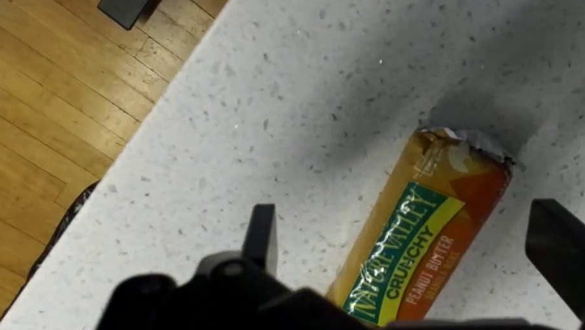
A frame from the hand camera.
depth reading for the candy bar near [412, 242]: 19.0 centimetres
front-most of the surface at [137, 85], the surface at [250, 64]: the surface at [250, 64]
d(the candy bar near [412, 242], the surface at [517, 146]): 6.5 centimetres
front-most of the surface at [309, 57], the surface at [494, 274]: the surface at [309, 57]
